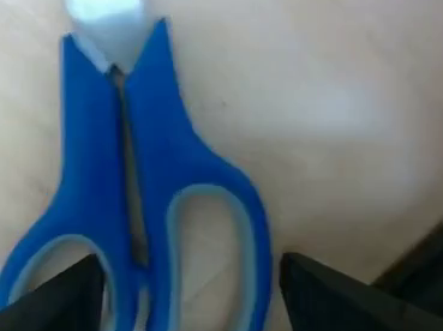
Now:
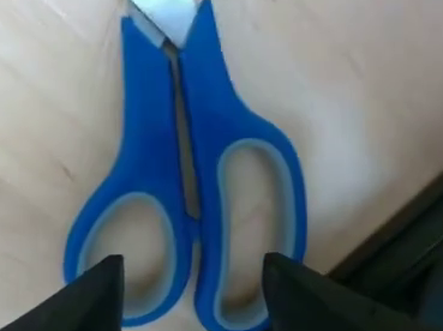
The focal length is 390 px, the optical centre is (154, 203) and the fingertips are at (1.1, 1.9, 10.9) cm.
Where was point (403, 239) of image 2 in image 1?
[442, 262]
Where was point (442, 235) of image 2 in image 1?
out of view
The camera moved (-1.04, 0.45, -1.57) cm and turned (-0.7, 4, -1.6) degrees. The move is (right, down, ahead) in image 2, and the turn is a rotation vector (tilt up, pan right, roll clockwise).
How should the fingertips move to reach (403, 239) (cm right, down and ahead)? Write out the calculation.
In image 1: (442, 262)
Lens distortion: small
Without the rotation = (442, 262) rotated by (0.7, -4, 1.6) degrees = (400, 262)
Disparity in y = 262 - 239 = 23 px
Pixels from centre = 262 - 203 = 59 px
Depth = (focal length × move down - pixels from centre × move ahead) / disparity = (390 × 0.45 - 59 × (-1.57)) / 23 = (175.5 - (-92.63)) / 23 = 268.13 / 23 = 11.7 cm
Right of the camera = (x - centre x) × depth / focal length = (403 - 154) × 11.7 / 390 = 7.5 cm
Down from the camera = (y - centre y) × depth / focal length = (239 - 203) × 11.7 / 390 = 1.1 cm
From the fingertips = (right, down, depth) - fingertips = (7.5, 1.1, 11.7) - (1.1, 1.9, 10.9) = (6.4, -0.8, 0.8) cm
Would closing now pinch that exact spot? no
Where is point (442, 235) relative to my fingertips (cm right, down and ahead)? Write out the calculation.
In image 1: out of view, so can't triangulate
Depth by eye ≈ 11.7 cm
Right of the camera = (x - centre x) × depth / focal length = (442 - 154) × 11.7 / 390 = 8.6 cm
Down from the camera = (y - centre y) × depth / focal length = (235 - 203) × 11.7 / 390 = 1.0 cm
From the fingertips = (right, down, depth) - fingertips = (8.6, 1.0, 11.7) - (1.1, 1.9, 10.9) = (7.5, -0.9, 0.8) cm
Would closing now pinch that exact spot? no
